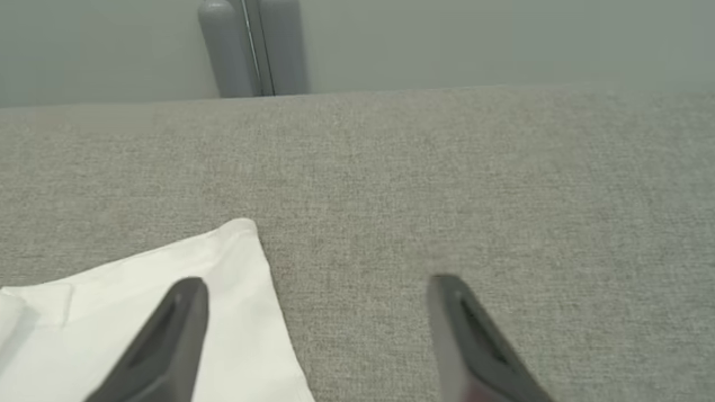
Q1. Now determine: pixel [206, 43] or pixel [235, 238], which is farther from the camera?
(1) pixel [206, 43]
(2) pixel [235, 238]
A1. 1

Q2. Need depth of pixel [360, 275] from the camera.
(1) 39.0cm
(2) 70.8cm
(3) 21.5cm
A2. 3

Q3. Which has the larger depth value, pixel [145, 72] or pixel [482, 286]?
(1) pixel [482, 286]
(2) pixel [145, 72]
A3. 2

Q4. Taking depth into account, what's the distance between pixel [235, 238] and pixel [145, 72]?
(1) 11.2cm
(2) 39.8cm
(3) 75.1cm
(4) 21.1cm
A4. 2

Q5. Give me the range from the camera to pixel [23, 320].
(1) 10.0cm
(2) 19.8cm
(3) 14.1cm
A5. 2

Q6. Distance of pixel [5, 267] from the lens?
(1) 21.7cm
(2) 15.4cm
A6. 1

